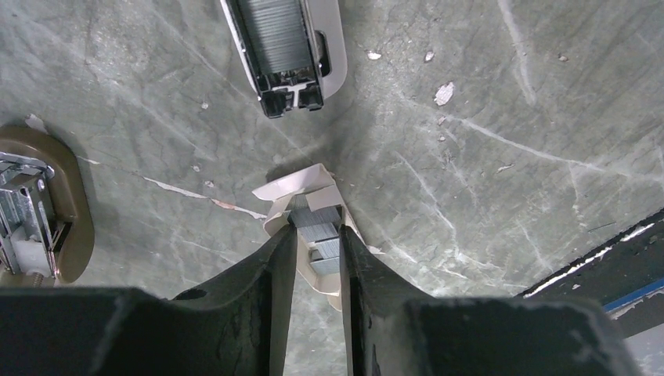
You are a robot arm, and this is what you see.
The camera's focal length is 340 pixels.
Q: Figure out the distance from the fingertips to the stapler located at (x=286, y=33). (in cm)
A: Approximately 9.1 cm.
